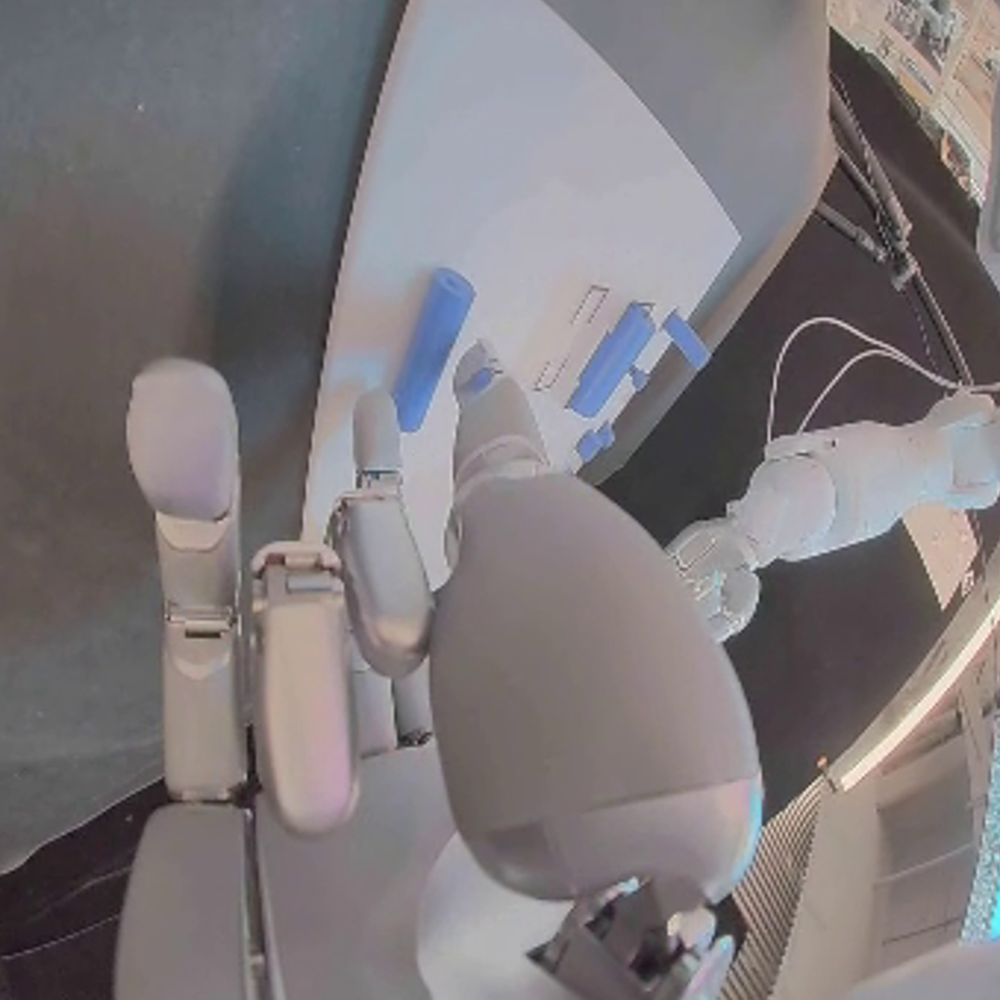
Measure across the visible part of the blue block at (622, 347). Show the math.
Physical size ≈ 6.1 cm
Edge pixels: (578, 414), (648, 309)
Size in pixels = √((648 - 578)² + (414 - 309)²) = 126 px
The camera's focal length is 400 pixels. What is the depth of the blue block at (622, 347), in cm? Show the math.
Distance = focal length × physical size / size in pixels = 400 × 6.1 / 126 = 19.4 cm
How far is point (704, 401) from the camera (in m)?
0.688
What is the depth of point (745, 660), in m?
0.892
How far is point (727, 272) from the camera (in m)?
0.333
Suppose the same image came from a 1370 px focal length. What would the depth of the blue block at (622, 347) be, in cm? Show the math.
Distance = focal length × physical size / size in pixels = 1370 × 6.1 / 126 = 66.3 cm
